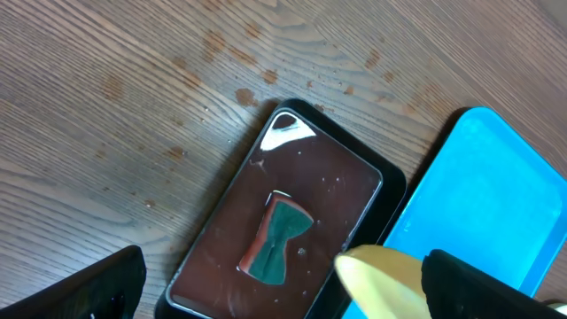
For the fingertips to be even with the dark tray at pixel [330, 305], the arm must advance 17 centimetres.
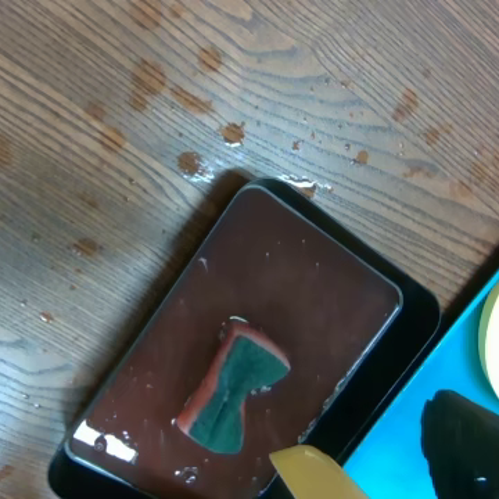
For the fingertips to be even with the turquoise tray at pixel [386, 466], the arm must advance 20 centimetres.
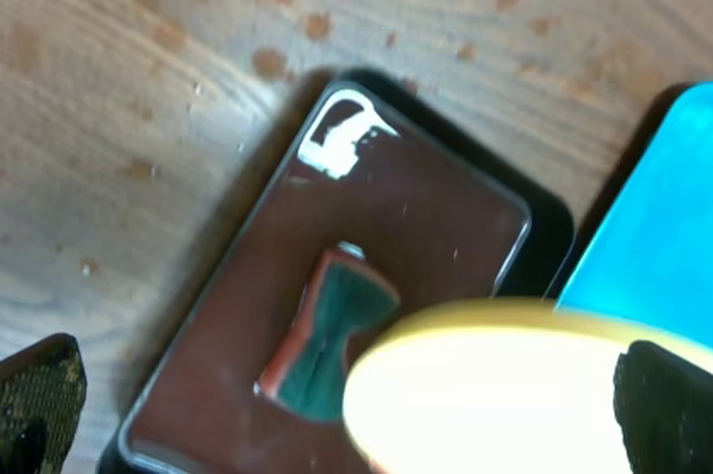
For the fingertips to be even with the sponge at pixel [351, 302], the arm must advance 19 centimetres.
